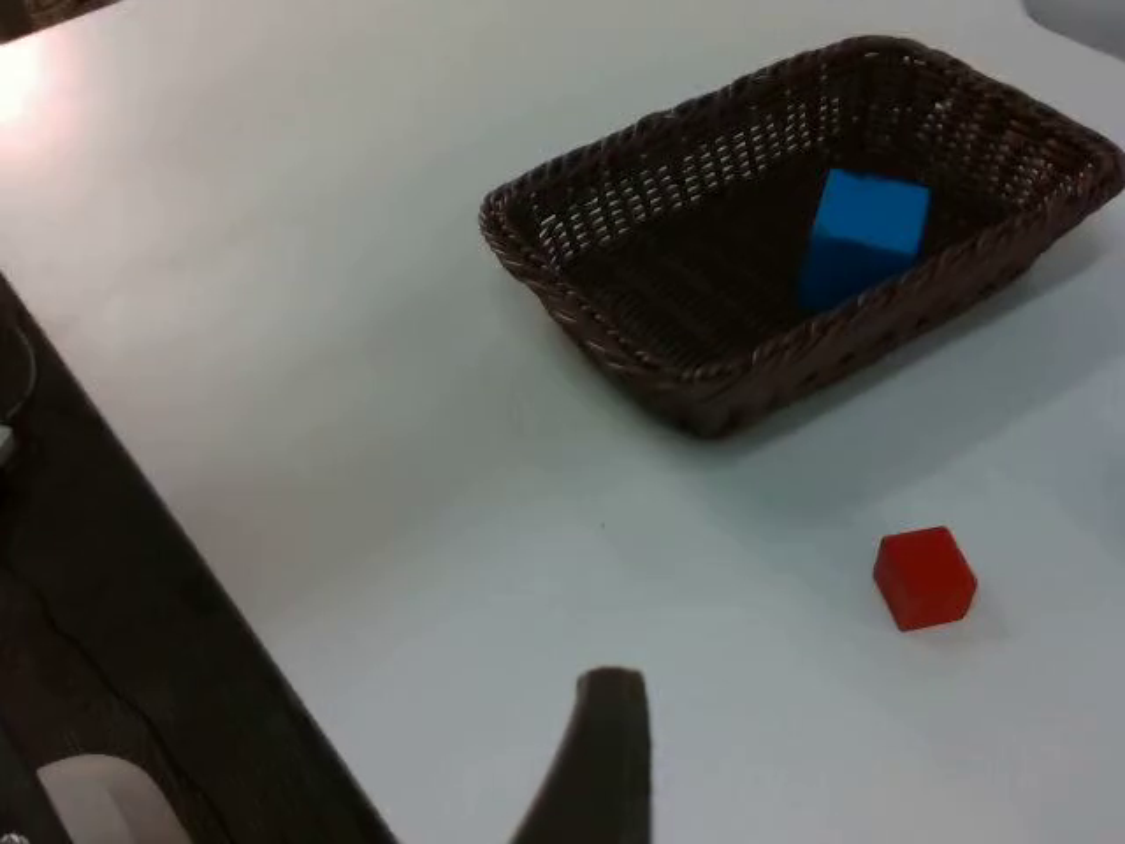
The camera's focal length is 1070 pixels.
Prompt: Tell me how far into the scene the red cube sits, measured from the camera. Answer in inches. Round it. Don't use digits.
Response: Seventeen inches

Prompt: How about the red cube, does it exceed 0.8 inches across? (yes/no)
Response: Yes

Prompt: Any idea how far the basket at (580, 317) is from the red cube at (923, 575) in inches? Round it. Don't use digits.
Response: Seven inches

